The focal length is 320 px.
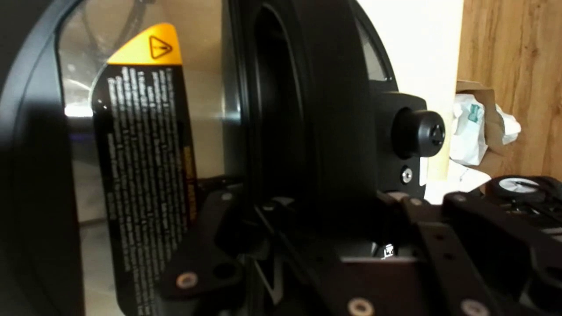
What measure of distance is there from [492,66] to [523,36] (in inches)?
6.52

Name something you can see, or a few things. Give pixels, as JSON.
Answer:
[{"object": "dark warning label", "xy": [142, 153]}]

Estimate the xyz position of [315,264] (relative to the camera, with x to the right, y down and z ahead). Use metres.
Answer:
(0.009, 0.028, 0.085)

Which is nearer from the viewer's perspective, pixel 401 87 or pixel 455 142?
pixel 401 87

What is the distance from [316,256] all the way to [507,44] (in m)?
1.600

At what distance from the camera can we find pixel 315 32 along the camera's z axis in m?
0.125

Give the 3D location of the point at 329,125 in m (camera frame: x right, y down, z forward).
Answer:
(0.018, -0.013, 0.125)

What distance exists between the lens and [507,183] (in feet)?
4.517

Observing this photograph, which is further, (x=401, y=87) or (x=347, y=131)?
(x=401, y=87)

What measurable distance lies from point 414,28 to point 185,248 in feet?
1.563

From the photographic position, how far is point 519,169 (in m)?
1.479

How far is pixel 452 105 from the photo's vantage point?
1.654 ft

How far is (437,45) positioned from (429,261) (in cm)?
47.0

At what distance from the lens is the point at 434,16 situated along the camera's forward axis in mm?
462

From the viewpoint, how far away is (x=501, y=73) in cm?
134.1

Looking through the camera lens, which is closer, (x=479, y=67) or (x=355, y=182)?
(x=355, y=182)

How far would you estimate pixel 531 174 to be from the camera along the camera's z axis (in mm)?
1497

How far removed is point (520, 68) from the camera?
53.09 inches
